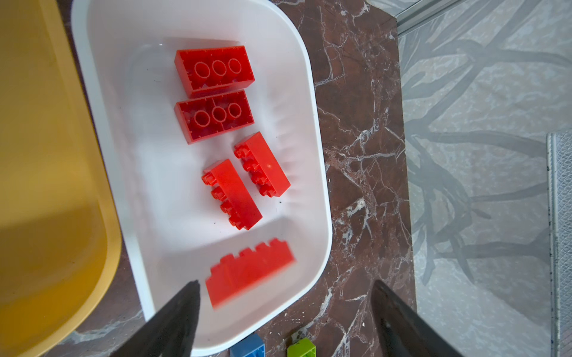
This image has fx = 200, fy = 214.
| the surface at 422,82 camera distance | 445 millimeters |
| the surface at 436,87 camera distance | 428 millimeters |
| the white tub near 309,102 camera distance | 195 millimeters |
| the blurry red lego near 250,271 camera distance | 188 millimeters |
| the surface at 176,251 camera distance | 182 millimeters |
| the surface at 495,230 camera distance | 385 millimeters |
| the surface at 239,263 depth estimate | 186 millimeters |
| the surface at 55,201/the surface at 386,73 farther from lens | The surface at 386,73 |
